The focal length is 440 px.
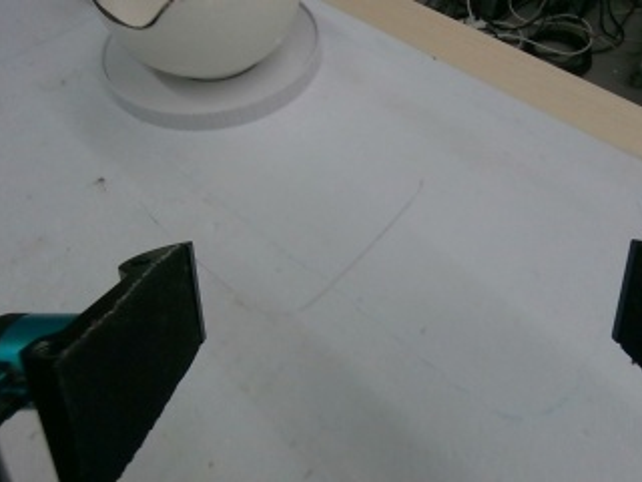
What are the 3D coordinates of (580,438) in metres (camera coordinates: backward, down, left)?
(-0.192, 0.093, -0.121)

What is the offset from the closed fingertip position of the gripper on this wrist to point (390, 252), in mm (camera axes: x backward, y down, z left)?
(-142, 0, -22)

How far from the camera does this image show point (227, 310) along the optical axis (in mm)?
242

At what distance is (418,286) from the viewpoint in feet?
0.787

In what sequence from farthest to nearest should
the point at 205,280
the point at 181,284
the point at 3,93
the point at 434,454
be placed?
1. the point at 3,93
2. the point at 205,280
3. the point at 434,454
4. the point at 181,284

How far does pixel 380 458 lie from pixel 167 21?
0.258 metres

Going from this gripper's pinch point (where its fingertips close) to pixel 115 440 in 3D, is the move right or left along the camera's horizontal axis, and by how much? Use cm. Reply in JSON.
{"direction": "left", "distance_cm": 5.0}

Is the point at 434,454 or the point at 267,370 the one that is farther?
the point at 267,370

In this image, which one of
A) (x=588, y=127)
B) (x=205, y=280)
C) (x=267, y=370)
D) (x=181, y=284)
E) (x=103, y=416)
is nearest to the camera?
(x=103, y=416)

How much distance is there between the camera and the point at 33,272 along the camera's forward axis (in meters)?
0.264

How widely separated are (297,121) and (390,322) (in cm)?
16.2

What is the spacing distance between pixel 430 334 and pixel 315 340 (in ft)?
0.197

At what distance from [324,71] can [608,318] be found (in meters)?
0.261

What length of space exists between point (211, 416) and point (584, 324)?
0.645ft

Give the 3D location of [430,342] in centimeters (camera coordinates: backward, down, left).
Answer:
(-22.3, 5.3, -5.7)

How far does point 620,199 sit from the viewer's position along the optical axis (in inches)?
10.20

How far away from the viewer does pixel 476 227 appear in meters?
0.256

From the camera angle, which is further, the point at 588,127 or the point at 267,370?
the point at 588,127

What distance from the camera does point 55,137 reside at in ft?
1.055

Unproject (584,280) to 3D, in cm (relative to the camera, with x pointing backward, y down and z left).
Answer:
(-23.3, 2.2, -14.9)

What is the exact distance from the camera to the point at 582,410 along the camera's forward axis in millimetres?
199

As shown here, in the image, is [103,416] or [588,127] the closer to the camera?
[103,416]

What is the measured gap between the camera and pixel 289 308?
0.239 meters

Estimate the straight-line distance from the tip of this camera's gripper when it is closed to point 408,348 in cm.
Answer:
12.4

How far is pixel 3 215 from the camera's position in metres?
0.288

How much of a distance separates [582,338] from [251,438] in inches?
6.87

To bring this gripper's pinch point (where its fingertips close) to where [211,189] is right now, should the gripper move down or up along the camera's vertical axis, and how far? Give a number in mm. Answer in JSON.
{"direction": "up", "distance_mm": 39}
